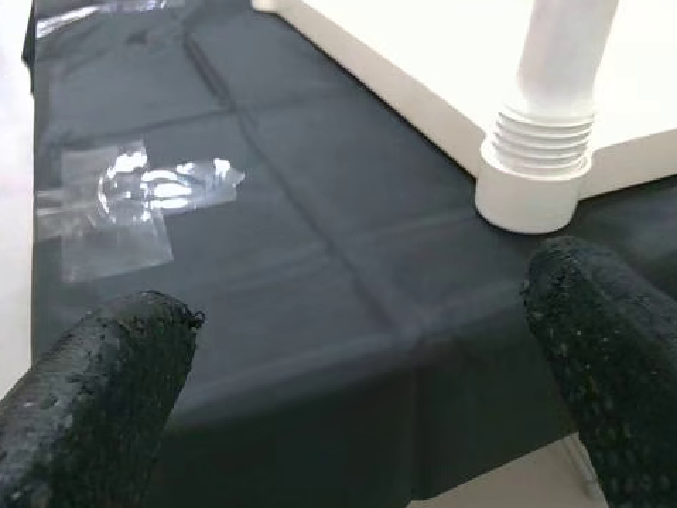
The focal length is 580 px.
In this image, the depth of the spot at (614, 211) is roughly 33 cm.
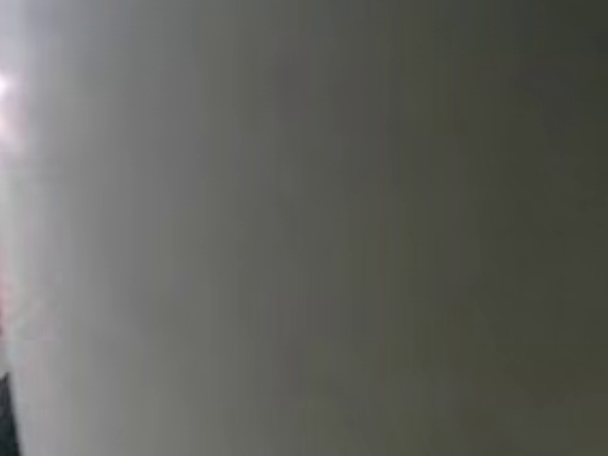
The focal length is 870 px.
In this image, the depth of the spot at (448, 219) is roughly 4 cm.
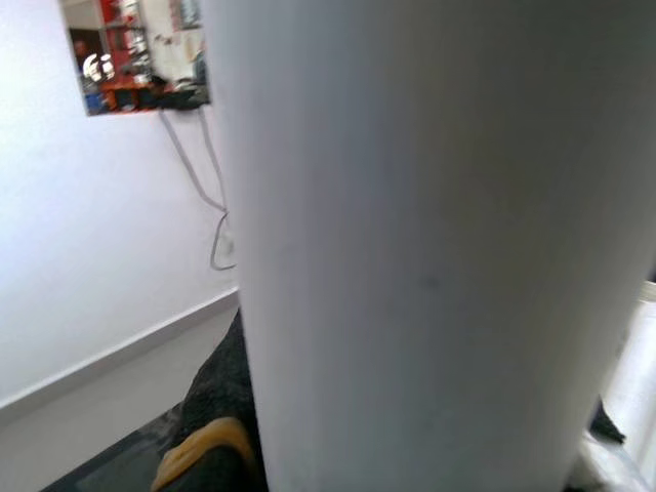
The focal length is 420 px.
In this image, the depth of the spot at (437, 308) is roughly 5 cm.
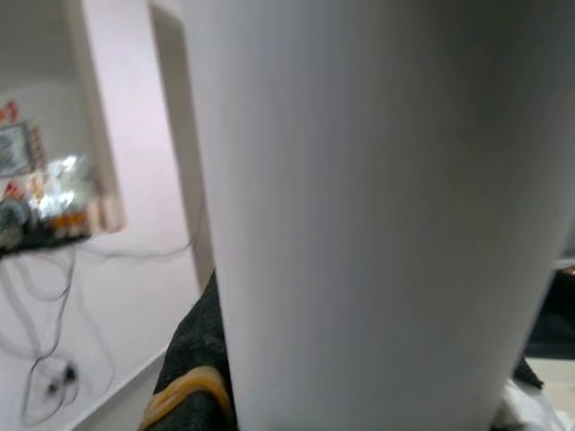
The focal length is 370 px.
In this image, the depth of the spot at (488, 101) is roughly 4 cm.
